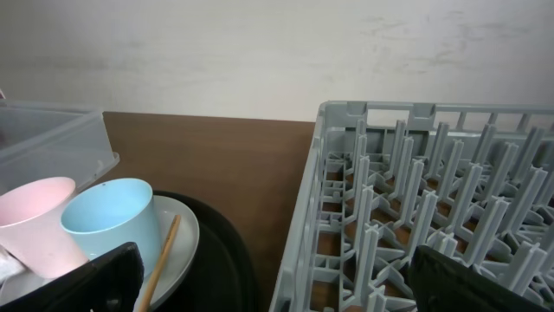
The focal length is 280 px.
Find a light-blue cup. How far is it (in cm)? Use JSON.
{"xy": [108, 216], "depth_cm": 27.9}
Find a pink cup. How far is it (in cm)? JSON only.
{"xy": [35, 238], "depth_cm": 24.9}
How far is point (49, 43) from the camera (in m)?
0.71
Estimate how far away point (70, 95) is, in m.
0.78
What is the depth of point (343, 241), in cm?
30.1
